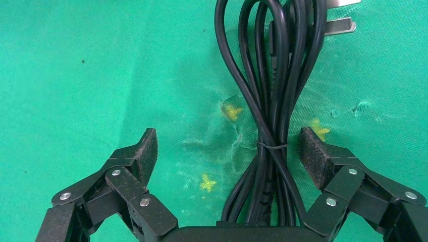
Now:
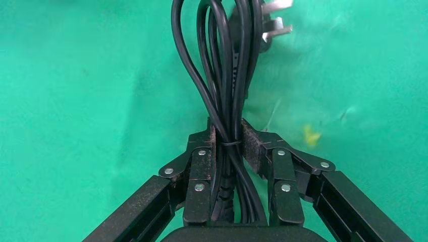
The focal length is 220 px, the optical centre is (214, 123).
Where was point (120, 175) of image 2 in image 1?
hidden
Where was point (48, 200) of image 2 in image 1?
[47, 194]
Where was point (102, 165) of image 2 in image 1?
[99, 158]
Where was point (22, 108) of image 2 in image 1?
[18, 99]
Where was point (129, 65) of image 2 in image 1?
[124, 52]
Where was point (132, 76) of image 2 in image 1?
[128, 65]
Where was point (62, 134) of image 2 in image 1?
[58, 127]
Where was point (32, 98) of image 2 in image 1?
[26, 89]
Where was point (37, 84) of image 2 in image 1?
[31, 75]
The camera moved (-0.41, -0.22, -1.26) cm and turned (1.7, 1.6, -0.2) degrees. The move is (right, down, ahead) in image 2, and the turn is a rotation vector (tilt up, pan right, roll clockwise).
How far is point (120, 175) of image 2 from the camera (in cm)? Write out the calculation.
In image 1: hidden, so can't triangulate
Estimated depth ≈ 20.8 cm
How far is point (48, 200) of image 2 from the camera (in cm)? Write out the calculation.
In image 1: (47, 194)
Lens distortion: small
Corrected for the turn = (47, 194) rotated by (-1.7, -1.6, 0.2) degrees = (35, 202)
Disparity in x = 35 − 48 = -13 px
Pixels from centre = 35 − 214 = -179 px
Depth = (focal length × move right − pixels from centre × move ahead) / disparity = (220 × (-0.41) − (-179) × (-1.26)) / (-13) = (-90.2 − 225.54) / (-13) = -315.74 / (-13) = 24.3 cm
